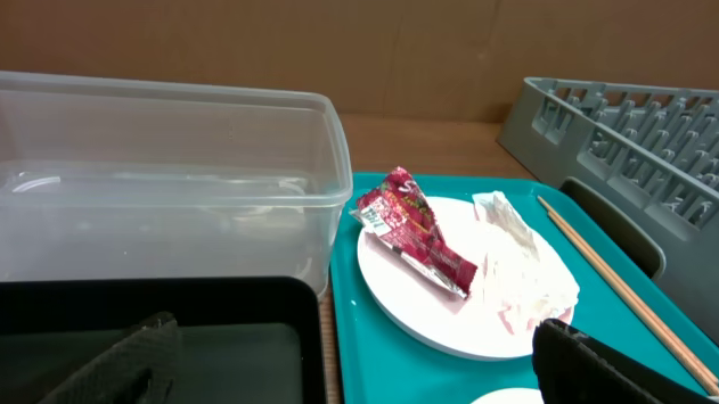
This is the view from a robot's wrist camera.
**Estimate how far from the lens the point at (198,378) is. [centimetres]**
23.1 cm.

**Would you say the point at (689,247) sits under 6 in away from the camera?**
No.

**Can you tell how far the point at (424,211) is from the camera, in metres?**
0.341 m.

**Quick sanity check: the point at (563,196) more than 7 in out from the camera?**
Yes.

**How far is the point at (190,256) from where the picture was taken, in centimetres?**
24.2 cm.

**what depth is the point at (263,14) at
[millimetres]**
513 mm.

